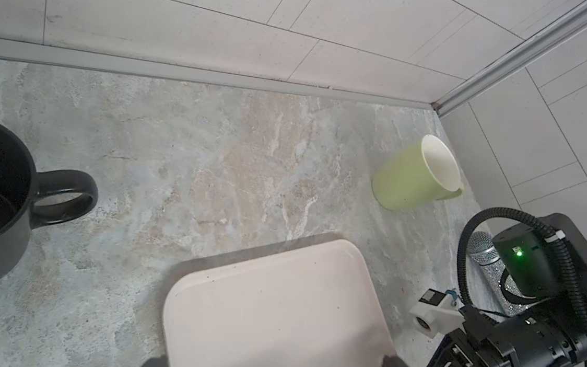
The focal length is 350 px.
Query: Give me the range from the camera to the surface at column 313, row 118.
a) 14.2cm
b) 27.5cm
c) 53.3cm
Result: c
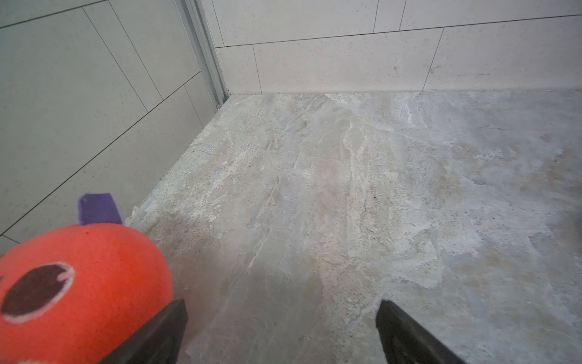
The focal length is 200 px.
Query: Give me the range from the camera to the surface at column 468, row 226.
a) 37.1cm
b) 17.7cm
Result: b
